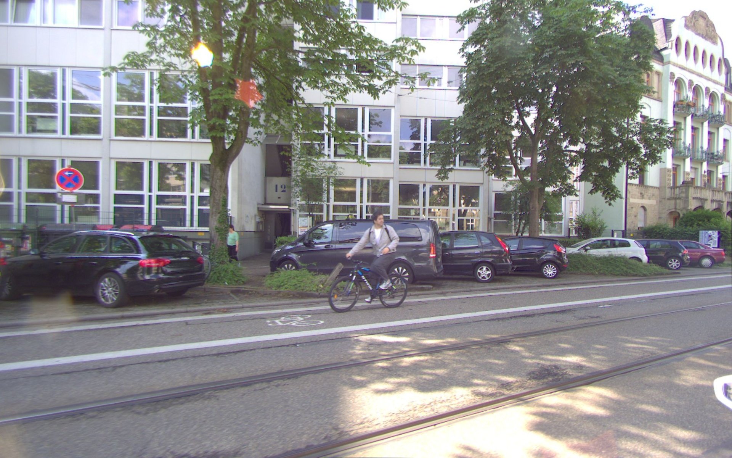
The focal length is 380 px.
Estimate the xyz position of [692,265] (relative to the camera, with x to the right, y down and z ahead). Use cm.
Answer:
(1609, 160, 1864)

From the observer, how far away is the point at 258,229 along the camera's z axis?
2029 cm

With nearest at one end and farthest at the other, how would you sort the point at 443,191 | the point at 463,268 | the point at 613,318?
the point at 613,318 < the point at 463,268 < the point at 443,191

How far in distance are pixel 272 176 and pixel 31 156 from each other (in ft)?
33.7

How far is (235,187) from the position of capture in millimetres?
16337

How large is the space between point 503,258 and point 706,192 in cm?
3178

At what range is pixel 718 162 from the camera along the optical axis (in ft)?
123

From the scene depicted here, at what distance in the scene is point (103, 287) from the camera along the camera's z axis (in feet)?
23.2

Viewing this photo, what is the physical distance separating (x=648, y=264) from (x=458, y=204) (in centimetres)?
966

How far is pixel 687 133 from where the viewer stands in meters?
34.1

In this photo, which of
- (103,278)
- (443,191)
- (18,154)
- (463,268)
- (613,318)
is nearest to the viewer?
(613,318)

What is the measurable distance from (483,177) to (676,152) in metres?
21.5

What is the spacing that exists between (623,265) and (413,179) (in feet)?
36.9

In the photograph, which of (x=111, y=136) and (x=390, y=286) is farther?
(x=111, y=136)

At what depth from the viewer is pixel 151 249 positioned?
7089 millimetres

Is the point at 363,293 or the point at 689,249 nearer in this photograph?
the point at 363,293

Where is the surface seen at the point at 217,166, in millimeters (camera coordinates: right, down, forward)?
(-4084, -1694, 10141)

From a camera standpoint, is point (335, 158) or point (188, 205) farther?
point (335, 158)

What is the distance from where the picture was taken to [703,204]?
31577 millimetres

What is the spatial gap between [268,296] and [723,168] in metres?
48.8

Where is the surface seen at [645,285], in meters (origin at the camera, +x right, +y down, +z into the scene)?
(8.19, 1.53, 11.10)

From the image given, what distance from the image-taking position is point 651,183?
31.2 metres

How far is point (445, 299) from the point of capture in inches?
331
